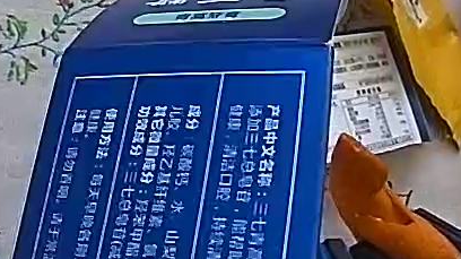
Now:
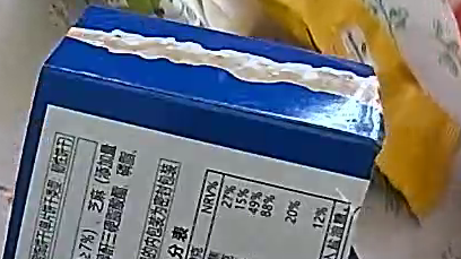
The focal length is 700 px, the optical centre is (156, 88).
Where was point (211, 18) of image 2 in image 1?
out of view
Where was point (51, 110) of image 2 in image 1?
moved
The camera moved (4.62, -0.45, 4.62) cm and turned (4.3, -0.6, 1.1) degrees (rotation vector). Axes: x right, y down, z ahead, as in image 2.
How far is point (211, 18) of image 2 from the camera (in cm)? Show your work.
Match in image 1: out of view, so can't triangulate
Depth by eye ~ 24.6 cm
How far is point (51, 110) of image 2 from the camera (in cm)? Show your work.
Match in image 1: it moved, so can't triangulate
Depth by eye ~ 10.4 cm
